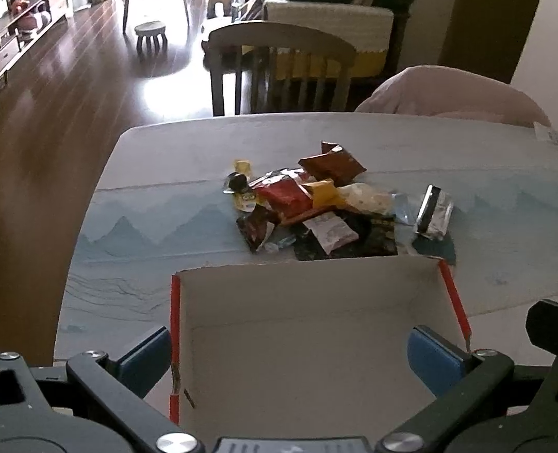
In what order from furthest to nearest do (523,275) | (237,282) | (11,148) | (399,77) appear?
(11,148), (399,77), (523,275), (237,282)

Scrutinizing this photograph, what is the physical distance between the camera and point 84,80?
2382 mm

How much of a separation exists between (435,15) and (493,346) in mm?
2220

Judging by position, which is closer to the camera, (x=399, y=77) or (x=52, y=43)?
(x=399, y=77)

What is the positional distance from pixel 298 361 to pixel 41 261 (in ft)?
4.470

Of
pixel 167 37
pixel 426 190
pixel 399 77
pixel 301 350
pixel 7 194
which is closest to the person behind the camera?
pixel 301 350

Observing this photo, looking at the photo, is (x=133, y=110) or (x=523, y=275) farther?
(x=133, y=110)

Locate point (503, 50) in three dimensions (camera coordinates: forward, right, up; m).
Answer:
(2.108, 1.506, 1.212)

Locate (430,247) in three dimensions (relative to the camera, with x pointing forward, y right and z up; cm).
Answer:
(52.7, 21.8, -2.9)

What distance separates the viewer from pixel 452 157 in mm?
681

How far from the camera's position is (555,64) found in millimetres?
978

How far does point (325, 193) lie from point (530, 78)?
1.160 meters

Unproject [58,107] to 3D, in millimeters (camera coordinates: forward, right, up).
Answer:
(2130, -1428, 780)

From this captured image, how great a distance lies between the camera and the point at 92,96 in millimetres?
2216

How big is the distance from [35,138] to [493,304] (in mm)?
2330

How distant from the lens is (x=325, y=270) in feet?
1.217

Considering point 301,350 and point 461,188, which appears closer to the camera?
point 301,350

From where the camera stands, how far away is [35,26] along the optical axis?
262.8 cm

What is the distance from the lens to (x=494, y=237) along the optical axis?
1.793 ft

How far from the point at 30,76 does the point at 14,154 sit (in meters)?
1.175

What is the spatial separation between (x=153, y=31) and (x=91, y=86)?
695 mm

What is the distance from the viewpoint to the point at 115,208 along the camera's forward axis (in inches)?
21.47

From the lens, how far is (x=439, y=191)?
58.0 cm
